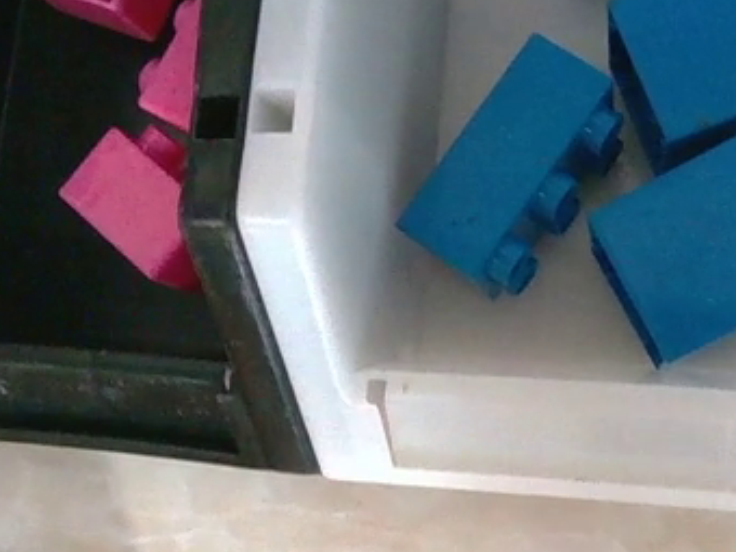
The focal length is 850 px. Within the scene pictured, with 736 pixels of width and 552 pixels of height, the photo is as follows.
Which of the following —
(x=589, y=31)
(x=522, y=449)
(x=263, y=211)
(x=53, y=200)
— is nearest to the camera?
(x=263, y=211)

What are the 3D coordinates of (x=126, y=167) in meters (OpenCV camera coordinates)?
(-0.051, -0.023, 0.190)

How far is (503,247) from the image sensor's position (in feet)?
0.54

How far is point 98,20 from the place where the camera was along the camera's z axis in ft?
0.74

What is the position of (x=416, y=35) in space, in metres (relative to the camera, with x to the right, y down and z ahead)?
(0.011, -0.051, 0.182)

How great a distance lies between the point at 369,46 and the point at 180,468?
11.5 cm

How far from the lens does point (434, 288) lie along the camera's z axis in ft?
0.65

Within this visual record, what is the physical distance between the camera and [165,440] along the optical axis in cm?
17.8

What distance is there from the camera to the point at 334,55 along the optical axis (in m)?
0.14

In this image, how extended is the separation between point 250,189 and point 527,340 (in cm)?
8.4

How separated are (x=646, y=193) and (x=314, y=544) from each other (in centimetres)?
10.9

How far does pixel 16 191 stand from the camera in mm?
235

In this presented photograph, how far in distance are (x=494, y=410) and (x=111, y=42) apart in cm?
15.3

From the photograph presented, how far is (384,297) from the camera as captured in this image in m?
0.17

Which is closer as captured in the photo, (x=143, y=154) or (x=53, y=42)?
(x=143, y=154)

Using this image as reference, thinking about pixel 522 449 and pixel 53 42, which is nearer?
pixel 522 449

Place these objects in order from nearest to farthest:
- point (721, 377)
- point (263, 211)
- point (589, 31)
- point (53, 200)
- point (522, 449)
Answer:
point (263, 211) < point (522, 449) < point (721, 377) < point (589, 31) < point (53, 200)

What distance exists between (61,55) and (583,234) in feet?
0.49

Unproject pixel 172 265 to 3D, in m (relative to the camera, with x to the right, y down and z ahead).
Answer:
(-0.041, -0.002, 0.185)

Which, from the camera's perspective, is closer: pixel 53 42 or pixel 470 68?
pixel 470 68

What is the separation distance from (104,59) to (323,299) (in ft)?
0.43

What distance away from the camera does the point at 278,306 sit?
0.14 m

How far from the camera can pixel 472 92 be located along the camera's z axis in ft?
0.66
